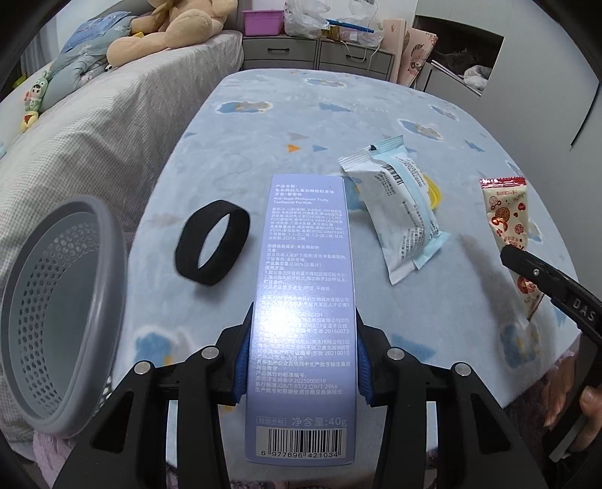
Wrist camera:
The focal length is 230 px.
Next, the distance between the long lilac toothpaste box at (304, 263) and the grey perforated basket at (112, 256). 0.152 m
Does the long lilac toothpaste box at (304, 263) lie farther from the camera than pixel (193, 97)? nope
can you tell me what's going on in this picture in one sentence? a gripper is holding a lilac box over a light blue patterned surface with a dark band and a couple of small packets on it, while a hand holds another tool at the right and a bed and cabinets are in the background.
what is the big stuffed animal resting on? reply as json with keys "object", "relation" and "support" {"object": "big stuffed animal", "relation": "on", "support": "bed"}
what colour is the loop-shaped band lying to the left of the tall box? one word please black
